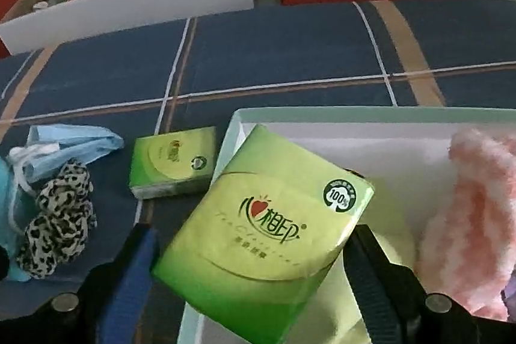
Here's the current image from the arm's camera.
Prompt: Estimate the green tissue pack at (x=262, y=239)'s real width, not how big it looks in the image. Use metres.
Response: 0.044

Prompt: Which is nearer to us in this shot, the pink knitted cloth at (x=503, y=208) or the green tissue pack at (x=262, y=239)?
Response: green tissue pack

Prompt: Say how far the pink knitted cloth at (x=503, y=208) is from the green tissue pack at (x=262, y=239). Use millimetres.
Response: 118

